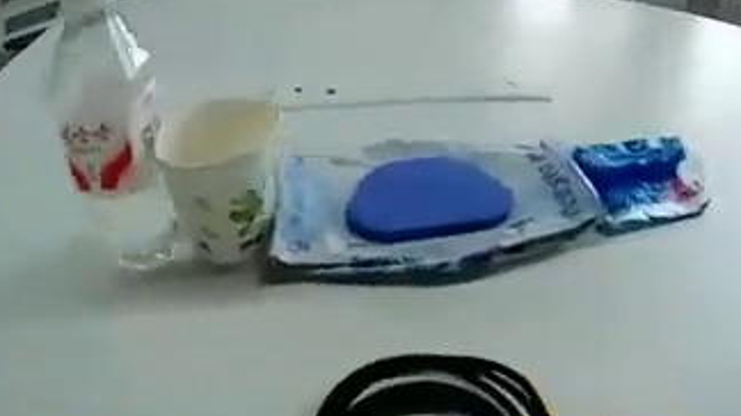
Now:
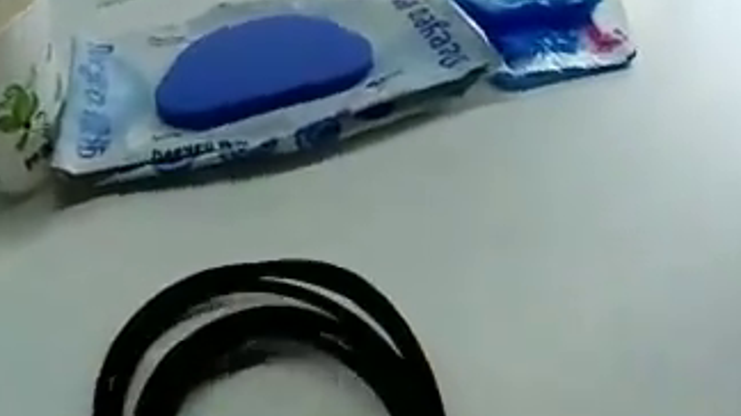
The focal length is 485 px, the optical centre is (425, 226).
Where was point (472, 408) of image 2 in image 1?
out of view
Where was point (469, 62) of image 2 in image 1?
[584, 214]
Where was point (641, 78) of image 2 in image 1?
[713, 224]
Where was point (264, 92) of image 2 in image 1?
[435, 223]
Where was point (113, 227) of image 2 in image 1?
[317, 308]
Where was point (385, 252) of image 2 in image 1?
[520, 351]
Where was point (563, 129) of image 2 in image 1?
[648, 268]
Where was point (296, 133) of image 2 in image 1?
[460, 260]
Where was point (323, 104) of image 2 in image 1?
[477, 237]
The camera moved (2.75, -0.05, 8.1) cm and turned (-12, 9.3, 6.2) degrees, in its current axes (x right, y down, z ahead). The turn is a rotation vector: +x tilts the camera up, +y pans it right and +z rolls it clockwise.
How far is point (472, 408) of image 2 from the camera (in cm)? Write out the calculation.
Same point in image 1: out of view, so can't triangulate
Estimated depth ≈ 14.3 cm
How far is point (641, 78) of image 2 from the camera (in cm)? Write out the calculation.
Same point in image 1: (713, 224)
Lens distortion: too large to triangulate
Estimated depth ≈ 29.2 cm
